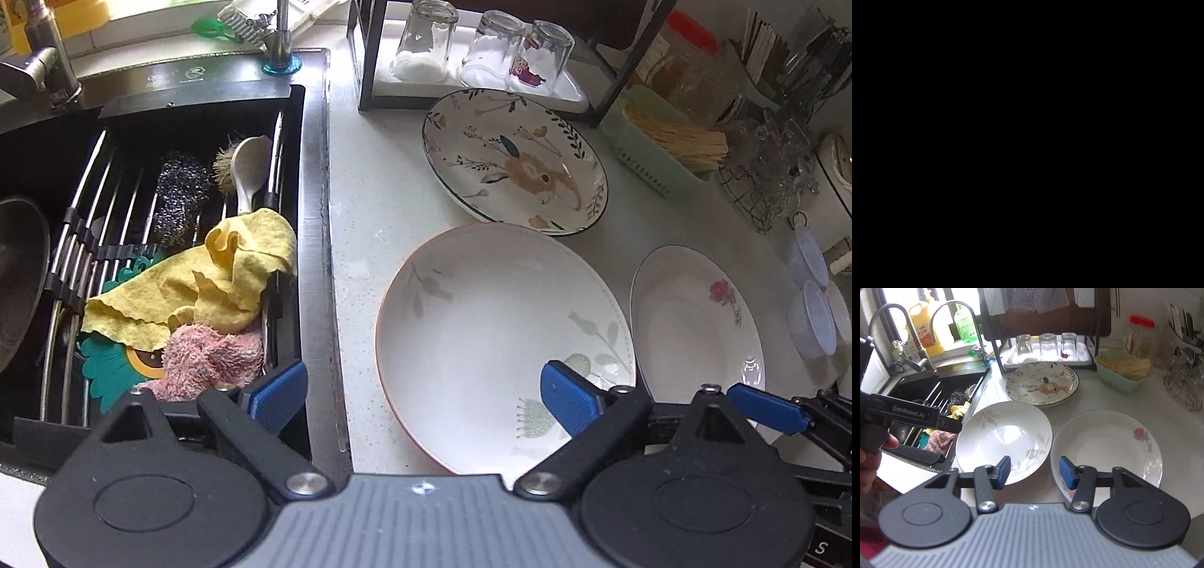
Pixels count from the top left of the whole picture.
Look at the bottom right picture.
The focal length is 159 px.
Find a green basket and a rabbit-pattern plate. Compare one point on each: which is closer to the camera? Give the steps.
Green basket: pixel (1122, 374), depth ≈ 33.7 cm
Rabbit-pattern plate: pixel (1043, 385), depth ≈ 40.6 cm
Comparison: 33.7 < 40.6
Closer to the camera: green basket
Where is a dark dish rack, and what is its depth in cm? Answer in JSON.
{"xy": [1097, 327], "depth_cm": 33.5}
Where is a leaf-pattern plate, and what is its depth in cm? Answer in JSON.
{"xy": [1004, 437], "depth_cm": 32.4}
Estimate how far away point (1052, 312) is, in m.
0.393
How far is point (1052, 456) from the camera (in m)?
0.244
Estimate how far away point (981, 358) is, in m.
0.575
